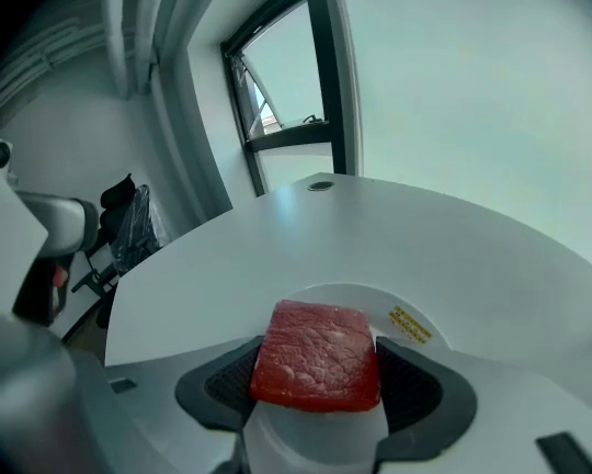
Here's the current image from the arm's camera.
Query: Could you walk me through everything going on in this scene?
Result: A dark two-fingered gripper has a red, meat-like block between its fingers, above a pale table with a rounded edge. Behind the table there is a dark-framed window that is partly open beside a frosted pale panel. On the left, a dark office chair stands near a wall with pipes above it.
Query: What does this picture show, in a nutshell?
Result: It shows a gripper with a red piece of what looks like meat between its dark fingers, over a white table in a room with a window.
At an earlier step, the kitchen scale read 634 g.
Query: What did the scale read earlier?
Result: The scale read 634 g.
Query: Compute the norm of the vector from the meat at (317, 352) to the point at (217, 170). Give it in inches.
Result: Approximately 55.1in
Query: At what distance from the camera does the point at (302, 211) appear? Give it in inches.
Result: Approximately 12.8in
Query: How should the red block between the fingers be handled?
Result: Hold it by its sides with a gentle, even squeeze so it doesn't get crushed or slip.
Query: Identify the one closer to the camera: the point at (398, 303) or the meat at (317, 352).
Result: The meat
